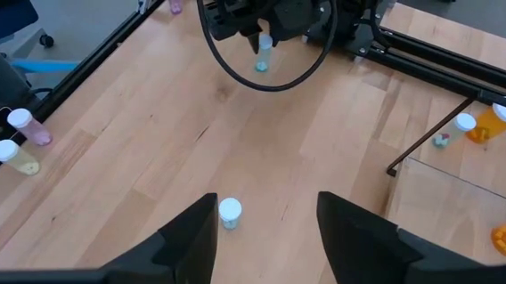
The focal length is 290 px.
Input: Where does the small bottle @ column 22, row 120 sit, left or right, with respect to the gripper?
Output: left
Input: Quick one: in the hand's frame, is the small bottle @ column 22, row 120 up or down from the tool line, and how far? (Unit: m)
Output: 0.033 down
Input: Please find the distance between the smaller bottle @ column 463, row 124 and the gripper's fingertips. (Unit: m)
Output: 0.430
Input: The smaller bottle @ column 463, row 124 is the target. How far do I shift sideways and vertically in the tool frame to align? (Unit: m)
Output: 0.303 right and 0.044 down
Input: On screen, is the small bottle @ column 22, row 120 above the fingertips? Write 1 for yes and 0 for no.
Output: 1
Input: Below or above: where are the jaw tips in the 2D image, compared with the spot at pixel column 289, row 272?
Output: above
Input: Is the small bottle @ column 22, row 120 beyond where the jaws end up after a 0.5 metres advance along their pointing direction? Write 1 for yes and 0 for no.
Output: 0
